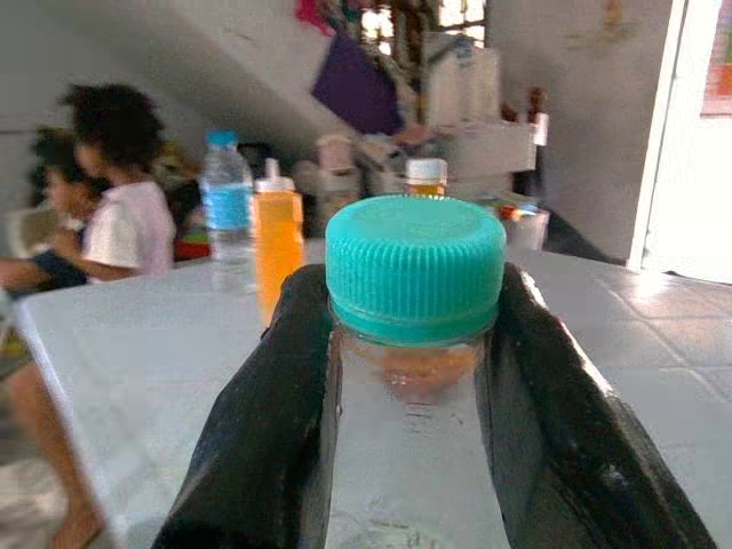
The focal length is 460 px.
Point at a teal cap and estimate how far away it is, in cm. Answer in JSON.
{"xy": [415, 265], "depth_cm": 6.4}
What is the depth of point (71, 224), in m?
1.185
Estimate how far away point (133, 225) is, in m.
1.062
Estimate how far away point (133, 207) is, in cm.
106.9
